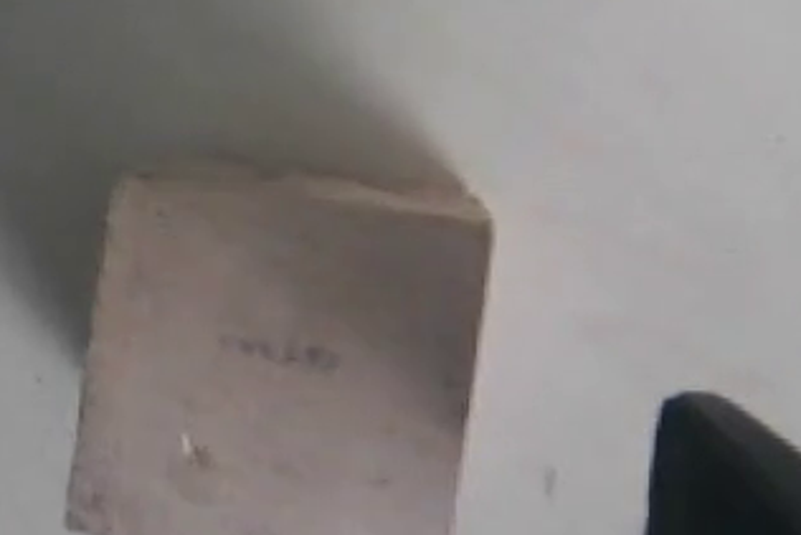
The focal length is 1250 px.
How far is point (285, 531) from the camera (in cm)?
12.6
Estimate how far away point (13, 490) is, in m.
0.17
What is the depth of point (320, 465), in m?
0.12
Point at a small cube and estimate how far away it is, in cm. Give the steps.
Location: (275, 412)
Edges: (92, 346), (468, 400)
Size in pixels = sqrt((468 - 92)^2 + (400 - 346)^2) = 380 px
Physical size ≈ 3.8 cm
Distance = focal length * physical size / size in pixels = 1250 * 3.8 / 380 = 12.5 cm
